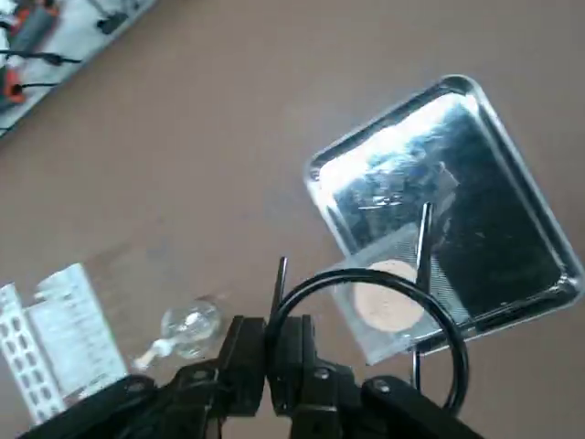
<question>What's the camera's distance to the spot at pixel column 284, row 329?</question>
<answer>Depth: 5.2 in.</answer>
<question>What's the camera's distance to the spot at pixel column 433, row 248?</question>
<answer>Depth: 15.8 in.</answer>
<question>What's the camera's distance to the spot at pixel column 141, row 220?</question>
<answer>Depth: 21.1 in.</answer>
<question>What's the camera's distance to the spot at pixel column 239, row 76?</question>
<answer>Depth: 17.8 in.</answer>
